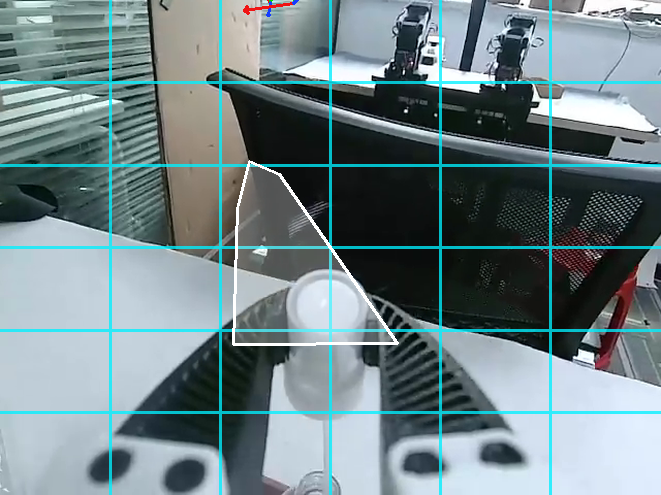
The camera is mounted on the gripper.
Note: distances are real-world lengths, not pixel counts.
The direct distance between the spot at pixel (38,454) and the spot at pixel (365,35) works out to 8.3 feet.
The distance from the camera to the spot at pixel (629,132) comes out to 5.8 feet.
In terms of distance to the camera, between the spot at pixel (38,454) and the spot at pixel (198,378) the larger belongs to the spot at pixel (38,454).
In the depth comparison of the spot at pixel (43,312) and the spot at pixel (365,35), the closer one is the spot at pixel (43,312).
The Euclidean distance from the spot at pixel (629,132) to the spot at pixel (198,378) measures 6.8 feet.
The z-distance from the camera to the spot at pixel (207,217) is 5.4 feet.
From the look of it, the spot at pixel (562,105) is 6.5 feet from the camera.
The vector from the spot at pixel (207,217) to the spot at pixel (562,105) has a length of 5.0 feet.
